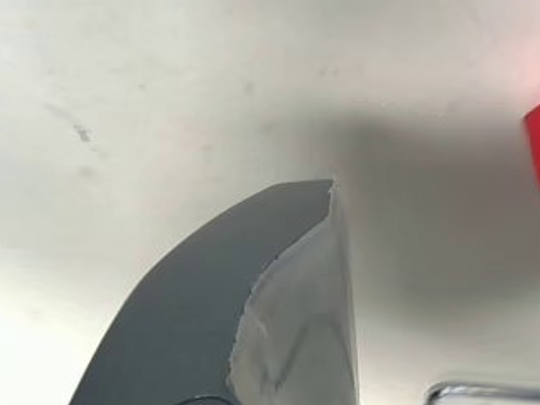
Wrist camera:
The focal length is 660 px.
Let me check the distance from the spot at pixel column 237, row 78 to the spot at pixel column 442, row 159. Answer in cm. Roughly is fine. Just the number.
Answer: 7
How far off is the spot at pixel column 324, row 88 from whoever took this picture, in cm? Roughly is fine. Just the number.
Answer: 21
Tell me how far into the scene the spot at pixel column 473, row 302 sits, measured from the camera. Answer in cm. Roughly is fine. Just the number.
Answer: 25
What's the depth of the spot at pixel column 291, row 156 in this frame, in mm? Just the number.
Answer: 226
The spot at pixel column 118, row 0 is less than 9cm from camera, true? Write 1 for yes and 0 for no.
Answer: 0
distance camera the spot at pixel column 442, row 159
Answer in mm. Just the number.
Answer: 216
